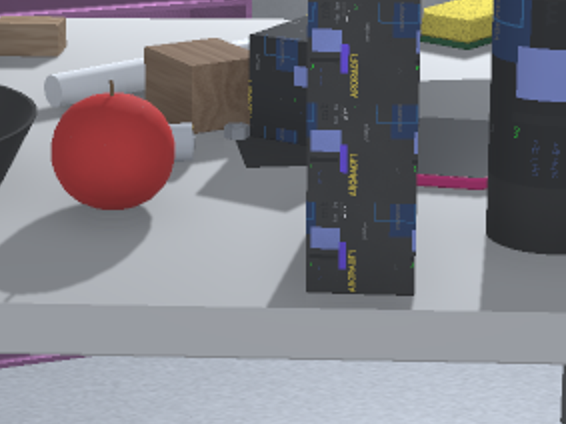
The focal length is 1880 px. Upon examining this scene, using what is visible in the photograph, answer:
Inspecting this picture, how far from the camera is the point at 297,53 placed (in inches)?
51.27

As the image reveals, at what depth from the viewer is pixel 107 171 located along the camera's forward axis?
1.139 meters

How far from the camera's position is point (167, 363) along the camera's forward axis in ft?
9.552

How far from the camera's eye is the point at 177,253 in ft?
3.612

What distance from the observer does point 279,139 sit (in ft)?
4.361

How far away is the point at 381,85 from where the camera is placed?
999 millimetres

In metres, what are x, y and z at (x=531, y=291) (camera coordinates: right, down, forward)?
(0.136, 0.043, 1.043)

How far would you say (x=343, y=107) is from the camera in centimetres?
100.4

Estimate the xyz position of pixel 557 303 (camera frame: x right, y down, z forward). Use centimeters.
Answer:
(14.8, 4.9, 102.5)

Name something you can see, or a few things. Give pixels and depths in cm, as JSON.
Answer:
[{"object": "block", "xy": [29, 37], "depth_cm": 157.3}, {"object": "sponge", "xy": [459, 23], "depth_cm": 160.2}, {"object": "bottle", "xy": [559, 23], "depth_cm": 105.9}]

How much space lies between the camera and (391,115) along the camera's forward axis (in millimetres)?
1003
